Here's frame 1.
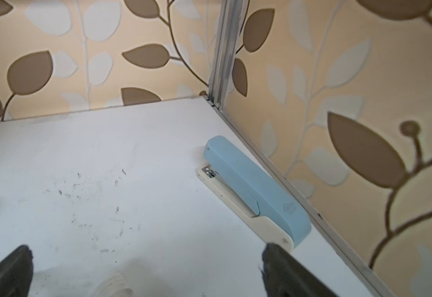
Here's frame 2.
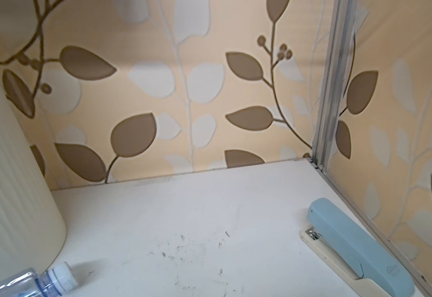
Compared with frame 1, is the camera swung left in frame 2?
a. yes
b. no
a
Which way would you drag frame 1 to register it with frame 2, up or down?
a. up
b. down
b
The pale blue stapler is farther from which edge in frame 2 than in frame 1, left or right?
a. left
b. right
a
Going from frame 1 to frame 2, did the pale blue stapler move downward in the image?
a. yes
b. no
a
